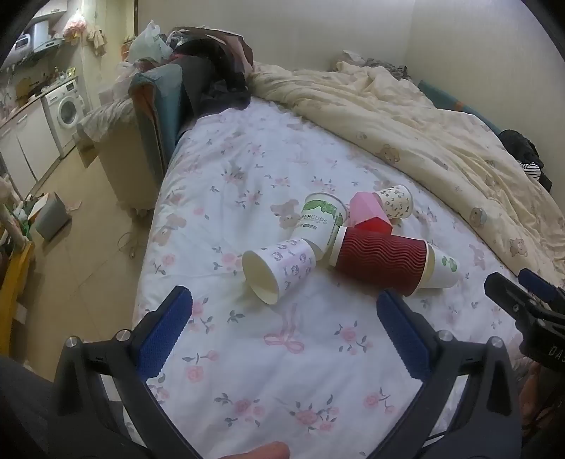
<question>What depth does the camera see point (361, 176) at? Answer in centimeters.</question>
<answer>I'd estimate 48.5 cm.</answer>
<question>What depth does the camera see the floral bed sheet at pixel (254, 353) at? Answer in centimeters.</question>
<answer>I'd estimate 21.4 cm.</answer>
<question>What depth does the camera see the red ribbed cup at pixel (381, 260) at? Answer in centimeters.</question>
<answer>I'd estimate 25.7 cm.</answer>
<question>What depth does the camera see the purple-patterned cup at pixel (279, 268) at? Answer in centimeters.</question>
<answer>I'd estimate 22.8 cm.</answer>
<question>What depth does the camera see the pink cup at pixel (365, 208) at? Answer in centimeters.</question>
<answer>I'd estimate 32.2 cm.</answer>
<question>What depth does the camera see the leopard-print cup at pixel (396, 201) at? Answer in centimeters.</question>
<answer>I'd estimate 35.6 cm.</answer>
